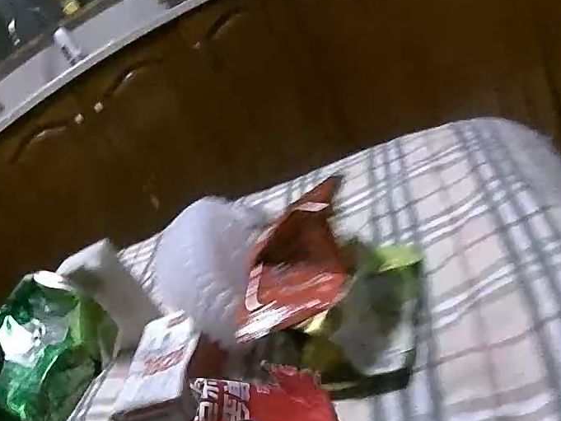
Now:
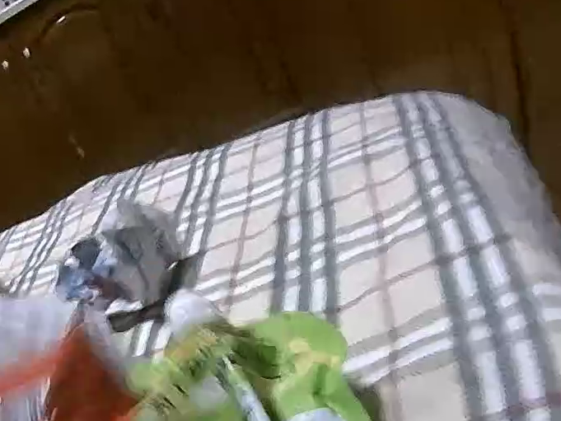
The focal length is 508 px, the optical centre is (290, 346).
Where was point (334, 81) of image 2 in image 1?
[389, 120]
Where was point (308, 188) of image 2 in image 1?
[392, 194]
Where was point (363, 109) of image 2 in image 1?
[426, 134]
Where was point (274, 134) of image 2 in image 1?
[357, 159]
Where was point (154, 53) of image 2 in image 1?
[219, 105]
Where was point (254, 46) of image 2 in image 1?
[312, 95]
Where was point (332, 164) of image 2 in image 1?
[410, 175]
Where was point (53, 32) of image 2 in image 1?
[122, 88]
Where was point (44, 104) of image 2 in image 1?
[117, 155]
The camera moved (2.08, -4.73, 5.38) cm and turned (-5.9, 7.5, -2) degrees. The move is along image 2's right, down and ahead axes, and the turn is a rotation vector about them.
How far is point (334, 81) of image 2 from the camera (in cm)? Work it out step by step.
In image 1: (389, 120)
Lens distortion: too large to triangulate
Estimated depth ≈ 114.6 cm
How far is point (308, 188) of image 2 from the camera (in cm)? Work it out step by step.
In image 1: (392, 194)
Lens distortion: too large to triangulate
Estimated depth ≈ 26.5 cm
